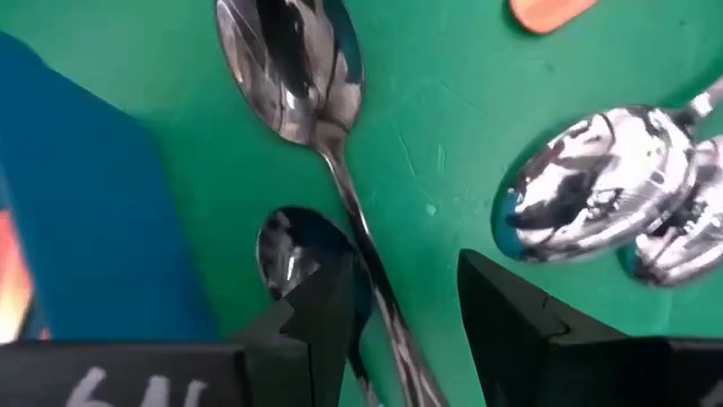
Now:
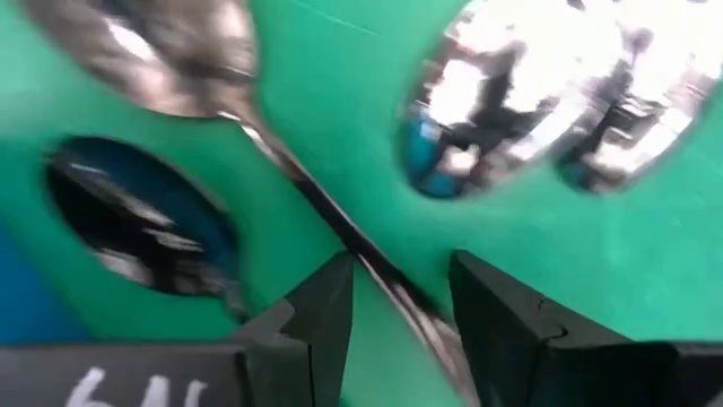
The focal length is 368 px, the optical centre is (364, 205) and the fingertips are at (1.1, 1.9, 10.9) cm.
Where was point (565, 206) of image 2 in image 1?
[617, 285]
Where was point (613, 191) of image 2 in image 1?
[661, 284]
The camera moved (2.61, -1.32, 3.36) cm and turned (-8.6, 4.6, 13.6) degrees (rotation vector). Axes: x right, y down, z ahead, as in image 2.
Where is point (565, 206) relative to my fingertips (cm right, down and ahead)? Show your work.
Match in image 1: (617, 285)
Lens distortion: small
Without the rotation = (617, 285) rotated by (8.6, -4.6, -13.6) degrees = (578, 172)
Disparity in y = 172 - 206 = -34 px
Pixels from centre = 172 - 205 = -33 px
Depth = (focal length · move down - pixels from centre · move ahead) / disparity = (368 · (-1.32) - (-33) · 3.36) / (-34) = (-485.76 - (-110.88)) / (-34) = -374.88 / (-34) = 11.0 cm
Right of the camera = (x - centre x) · depth / focal length = (565 - 364) · 11.0 / 368 = 6.0 cm
Down from the camera = (y - centre y) · depth / focal length = (206 - 205) · 11.0 / 368 = 0.0 cm
From the fingertips = (right, down, depth) - fingertips = (6.0, 0.0, 11.0) - (1.1, 1.9, 10.9) = (4.9, -1.9, 0.1) cm
Is that point where the fingertips would close? maybe
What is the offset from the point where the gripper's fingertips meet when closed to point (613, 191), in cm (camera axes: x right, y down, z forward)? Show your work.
Match in image 1: (661, 284)
Lens distortion: small
Without the rotation = (661, 284) rotated by (8.6, -4.6, -13.6) degrees = (617, 162)
Disparity in y = 162 - 191 = -29 px
Pixels from centre = 162 - 205 = -43 px
Depth = (focal length · move down - pixels from centre · move ahead) / disparity = (368 · (-1.32) - (-43) · 3.36) / (-29) = (-485.76 - (-144.48)) / (-29) = -341.28 / (-29) = 11.8 cm
Right of the camera = (x - centre x) · depth / focal length = (613 - 364) · 11.8 / 368 = 8.0 cm
Down from the camera = (y - centre y) · depth / focal length = (191 - 205) · 11.8 / 368 = -0.4 cm
From the fingertips = (right, down, depth) - fingertips = (8.0, -0.4, 11.8) - (1.1, 1.9, 10.9) = (6.9, -2.3, 0.9) cm
Is that point where the fingertips would close? no
